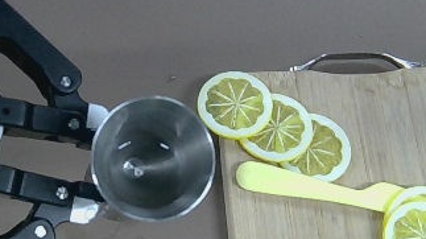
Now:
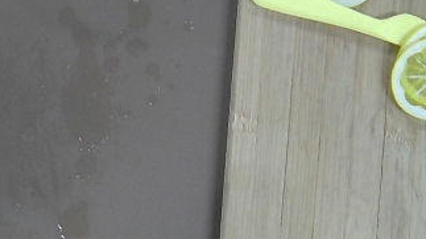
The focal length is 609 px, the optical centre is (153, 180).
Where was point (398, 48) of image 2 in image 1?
[383, 214]
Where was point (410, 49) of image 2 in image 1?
[395, 214]
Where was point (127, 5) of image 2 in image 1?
hidden
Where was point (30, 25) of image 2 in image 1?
hidden
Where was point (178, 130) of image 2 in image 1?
out of view
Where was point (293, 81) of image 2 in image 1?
out of view
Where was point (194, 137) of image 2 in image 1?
out of view
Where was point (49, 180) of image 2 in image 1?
out of view
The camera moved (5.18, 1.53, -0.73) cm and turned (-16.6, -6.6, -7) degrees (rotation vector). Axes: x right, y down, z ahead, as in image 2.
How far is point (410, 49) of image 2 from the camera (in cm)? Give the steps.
Match in image 1: (395, 214)
Lens distortion: small
With the camera's turn undone = (395, 214) rotated by (16.6, 6.6, 7) degrees = (491, 69)
Shift in x = 491 − 410 = 81 px
Pixels from centre = 491 − 153 = 338 px
Depth = (focal length × move right − pixels from centre × move ahead) / shift = (609 × 5.18 − 338 × (-0.73)) / 81 = (3154.62 − (-246.74)) / 81 = 3401.36 / 81 = 42.0 cm
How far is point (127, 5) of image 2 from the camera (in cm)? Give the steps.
Match in image 1: hidden, so can't triangulate
Depth ≈ 46.1 cm
